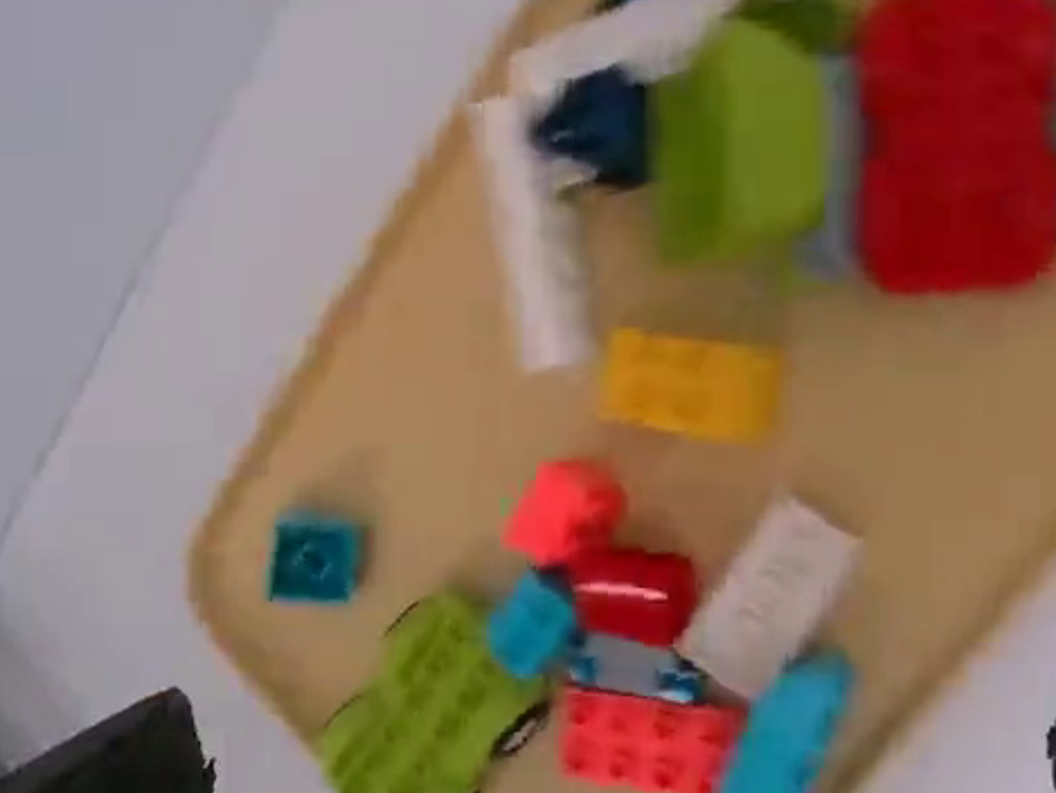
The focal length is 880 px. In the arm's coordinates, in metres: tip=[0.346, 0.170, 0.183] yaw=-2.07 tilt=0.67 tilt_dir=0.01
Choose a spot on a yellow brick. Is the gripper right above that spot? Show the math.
Yellow brick: at (692, 381)
Where the gripper would land: (858, 588)
Error right in the image: about -0.049 m
Error up in the image: about 0.068 m
Image right, in the arm's axes = (cos(yaw), sin(yaw)) = (cos(-2.07), sin(-2.07)) = (-0.479, -0.878)
Image up, in the arm's axes = (-sin(yaw), cos(yaw)) = (0.878, -0.479)
Move = error right * image right + error up * image up = -0.049 * (-0.479, -0.878) + 0.068 * (0.878, -0.479) = (0.083, 0.010) m
Goal = tip + move = (0.346, 0.170) + (0.083, 0.010) = (0.429, 0.180) m
Length of the move = sqrt(0.083^2 + 0.010^2) = 0.084 m
Lined up (within 0.02 m)? 0.084 >= 0.02, so no
